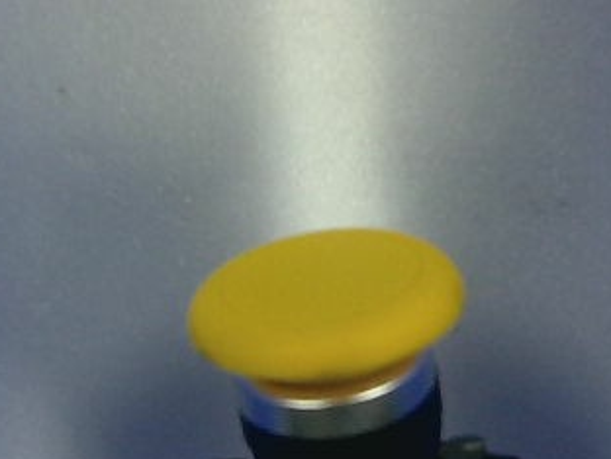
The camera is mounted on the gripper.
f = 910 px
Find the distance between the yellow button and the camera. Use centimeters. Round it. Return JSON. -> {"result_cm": 13}
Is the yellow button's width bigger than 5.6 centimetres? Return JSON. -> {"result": false}
